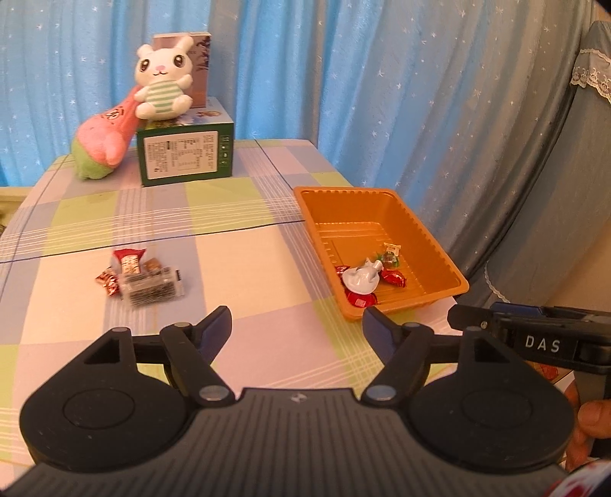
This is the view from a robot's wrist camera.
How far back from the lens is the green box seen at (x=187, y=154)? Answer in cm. about 54.5 cm
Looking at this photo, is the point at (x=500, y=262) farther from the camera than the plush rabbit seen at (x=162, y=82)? yes
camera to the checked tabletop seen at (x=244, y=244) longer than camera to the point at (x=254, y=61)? no
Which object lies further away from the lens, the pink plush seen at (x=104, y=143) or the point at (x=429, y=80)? the point at (x=429, y=80)
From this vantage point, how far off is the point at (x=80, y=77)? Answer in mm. about 613 mm
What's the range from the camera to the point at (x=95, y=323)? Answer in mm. about 303 mm
